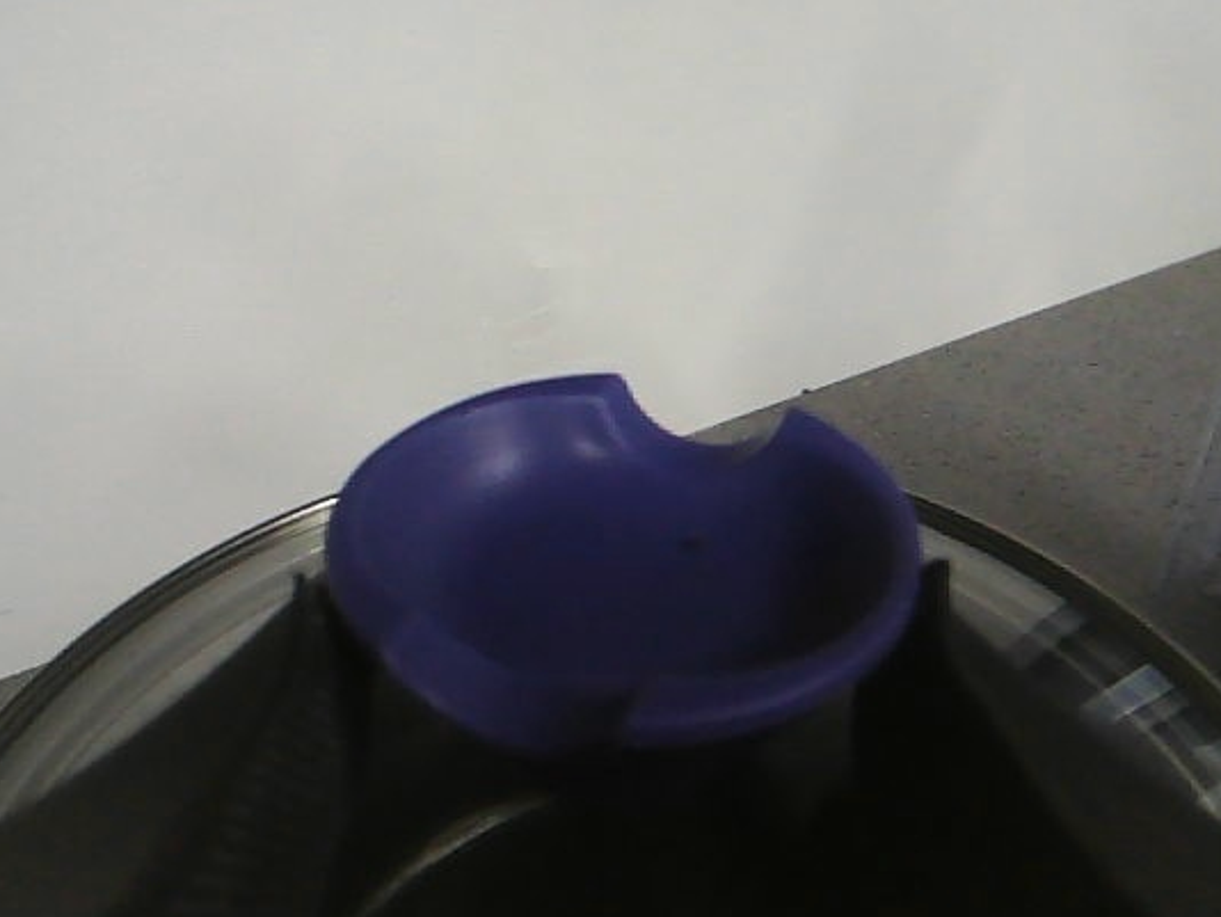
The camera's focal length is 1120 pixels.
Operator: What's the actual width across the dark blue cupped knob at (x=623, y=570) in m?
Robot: 0.052 m
